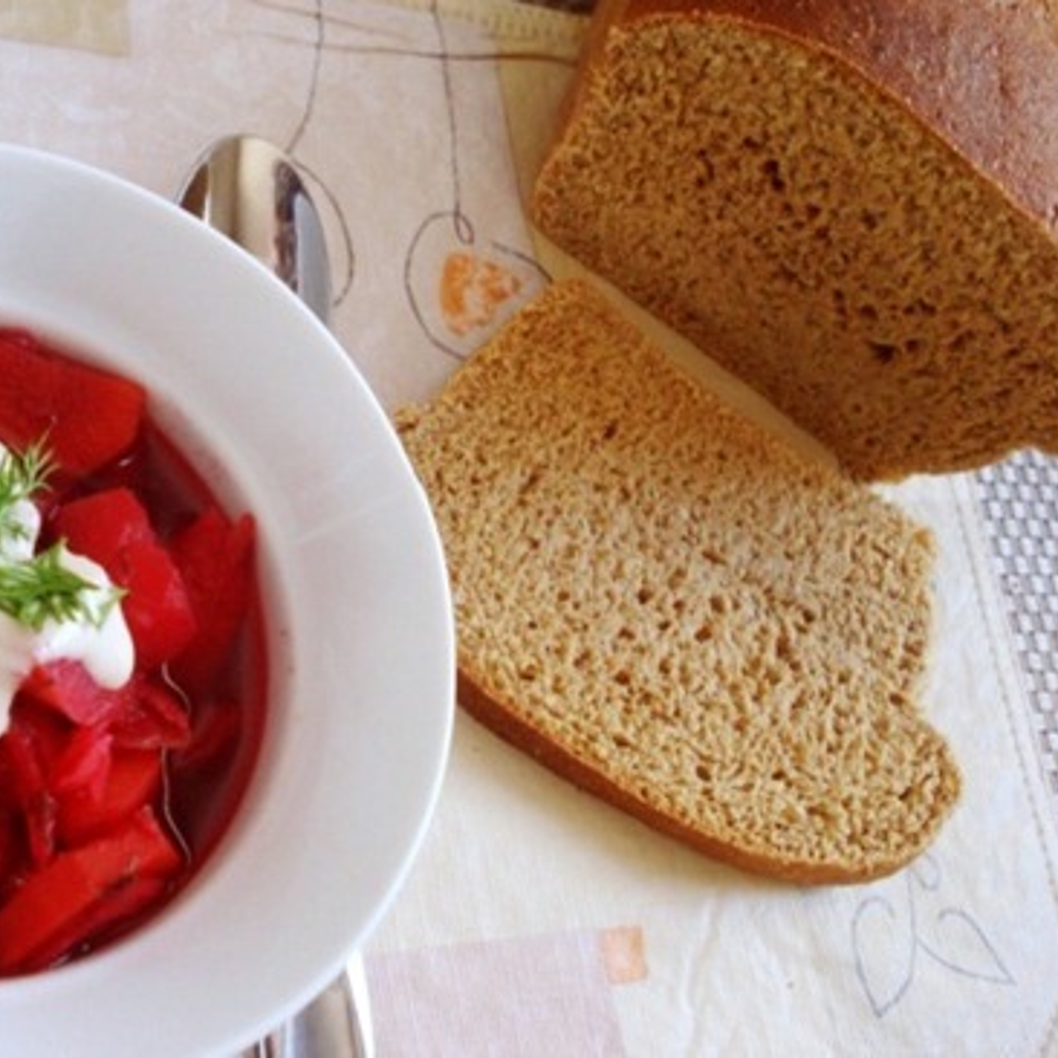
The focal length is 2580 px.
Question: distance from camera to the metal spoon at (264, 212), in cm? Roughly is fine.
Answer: 56 centimetres

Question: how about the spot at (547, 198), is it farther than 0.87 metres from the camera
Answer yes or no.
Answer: No

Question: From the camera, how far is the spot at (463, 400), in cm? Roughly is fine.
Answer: 59 centimetres

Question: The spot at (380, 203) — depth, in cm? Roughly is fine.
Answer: 60 centimetres

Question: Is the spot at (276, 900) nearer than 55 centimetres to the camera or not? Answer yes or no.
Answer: Yes

